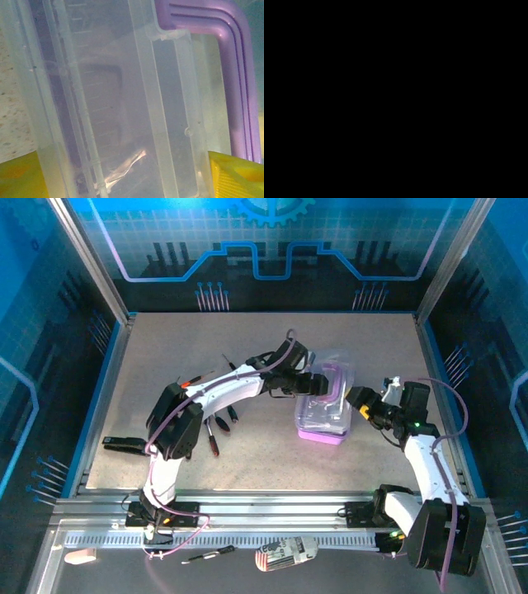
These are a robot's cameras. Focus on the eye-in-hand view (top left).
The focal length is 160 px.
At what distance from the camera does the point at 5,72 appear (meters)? around 0.155 meters
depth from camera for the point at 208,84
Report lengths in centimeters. around 31.1 centimeters
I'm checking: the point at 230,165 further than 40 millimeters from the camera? yes
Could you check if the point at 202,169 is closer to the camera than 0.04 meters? no
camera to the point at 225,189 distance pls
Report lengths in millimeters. around 62 millimeters
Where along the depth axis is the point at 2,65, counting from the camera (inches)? around 6.1 inches
